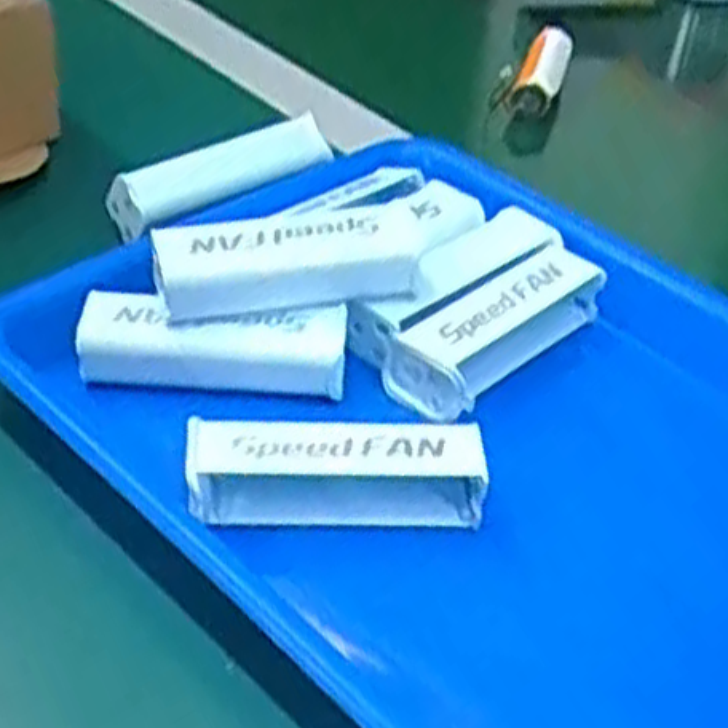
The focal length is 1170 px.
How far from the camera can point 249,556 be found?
0.408m

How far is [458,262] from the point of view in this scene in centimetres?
48.7

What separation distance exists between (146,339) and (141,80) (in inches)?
8.49

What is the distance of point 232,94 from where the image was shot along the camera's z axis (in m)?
0.659

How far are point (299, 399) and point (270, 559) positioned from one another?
7.4 centimetres

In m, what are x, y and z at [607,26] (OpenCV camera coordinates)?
(0.160, -0.221, 0.817)

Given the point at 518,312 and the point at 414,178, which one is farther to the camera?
the point at 414,178

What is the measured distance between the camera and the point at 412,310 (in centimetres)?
46.1

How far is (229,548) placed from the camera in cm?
40.5

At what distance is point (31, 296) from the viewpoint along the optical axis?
0.453m

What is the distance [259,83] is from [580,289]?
267 millimetres

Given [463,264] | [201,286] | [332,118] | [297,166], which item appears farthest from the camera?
[332,118]

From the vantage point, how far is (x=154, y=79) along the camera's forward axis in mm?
619

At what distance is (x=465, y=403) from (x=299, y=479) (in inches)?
3.15

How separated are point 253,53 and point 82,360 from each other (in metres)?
0.278

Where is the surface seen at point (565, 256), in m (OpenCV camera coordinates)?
(0.083, -0.043, 0.497)

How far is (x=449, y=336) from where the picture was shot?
17.56 inches

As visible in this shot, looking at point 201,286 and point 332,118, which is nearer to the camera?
point 201,286

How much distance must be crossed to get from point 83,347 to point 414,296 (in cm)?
12.9

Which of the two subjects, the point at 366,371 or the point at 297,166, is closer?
the point at 366,371

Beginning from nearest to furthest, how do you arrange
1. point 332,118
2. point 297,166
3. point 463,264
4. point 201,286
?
point 201,286, point 463,264, point 297,166, point 332,118

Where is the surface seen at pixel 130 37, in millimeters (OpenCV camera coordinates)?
(-118, -161, 601)

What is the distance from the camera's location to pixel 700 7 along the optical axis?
2.654ft
